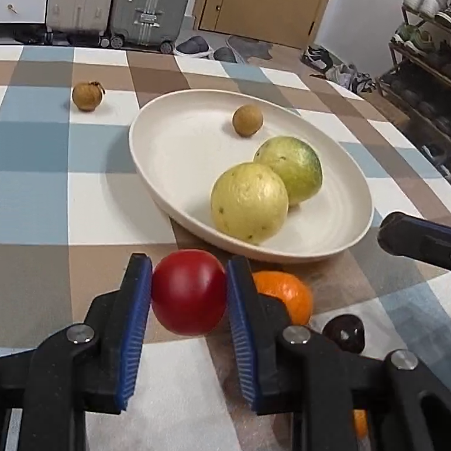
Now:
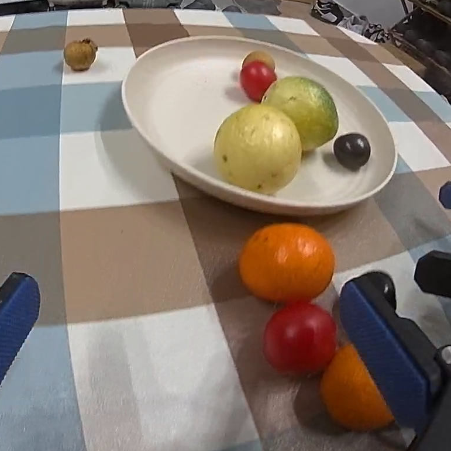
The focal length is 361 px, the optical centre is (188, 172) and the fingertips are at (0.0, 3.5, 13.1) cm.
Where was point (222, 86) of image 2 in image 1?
[219, 139]
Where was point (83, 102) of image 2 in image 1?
[90, 143]
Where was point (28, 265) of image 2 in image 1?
[38, 293]
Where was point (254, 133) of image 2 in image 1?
[248, 189]
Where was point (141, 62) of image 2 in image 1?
[147, 111]
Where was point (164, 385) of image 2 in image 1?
[159, 405]
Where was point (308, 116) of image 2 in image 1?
[296, 174]
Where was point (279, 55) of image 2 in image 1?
[271, 111]
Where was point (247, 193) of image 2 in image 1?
[239, 242]
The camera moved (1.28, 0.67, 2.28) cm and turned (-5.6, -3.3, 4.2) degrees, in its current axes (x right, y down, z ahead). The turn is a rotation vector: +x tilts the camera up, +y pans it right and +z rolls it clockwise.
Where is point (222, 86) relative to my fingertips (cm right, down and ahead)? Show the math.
Match in image 1: (219, 139)
Lens distortion: too large to triangulate
Depth ~ 29.1 cm
Right of the camera ~ 2.8 cm
Down from the camera ~ -7.1 cm
From the fingertips = (right, down, depth) - fingertips = (2.8, -7.1, 29.1) - (0.0, 3.5, 13.1) = (2.8, -10.6, 16.0) cm
If I closed now, would that point be between the fingertips? no
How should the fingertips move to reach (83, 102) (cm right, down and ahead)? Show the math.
Match in image 1: (90, 143)
Lens distortion: small
Without the rotation = (90, 143) rotated by (5.6, 3.3, -4.2) degrees = (108, 114)
Shift in x = 108 - 83 = 25 px
Pixels from centre = 108 - 188 = -80 px
Depth = (focal length * move right - pixels from centre * move ahead) / shift = (361 * 1.28 - (-80) * 2.28) / 25 = (462.08 - (-182.4)) / 25 = 644.48 / 25 = 25.8 cm
Right of the camera ~ -7.8 cm
Down from the camera ~ -5.2 cm
From the fingertips = (right, down, depth) - fingertips = (-7.8, -5.2, 25.8) - (0.0, 3.5, 13.1) = (-7.8, -8.7, 12.7) cm
If I closed now, would that point be between the fingertips? no
